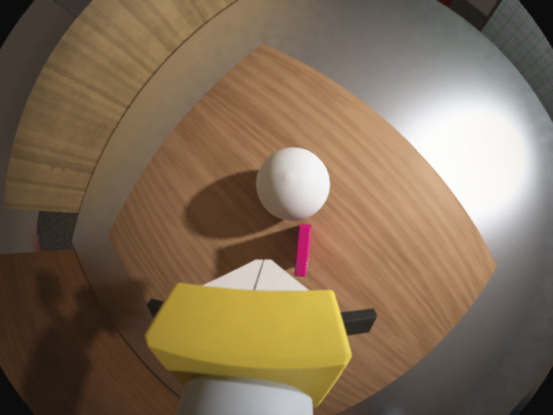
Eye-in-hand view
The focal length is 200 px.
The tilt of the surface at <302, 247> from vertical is 90°.
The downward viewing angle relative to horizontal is 79°.
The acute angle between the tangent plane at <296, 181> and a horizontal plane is 12°.
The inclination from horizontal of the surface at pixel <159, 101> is 0°.
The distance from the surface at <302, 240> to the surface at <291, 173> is 6 centimetres.
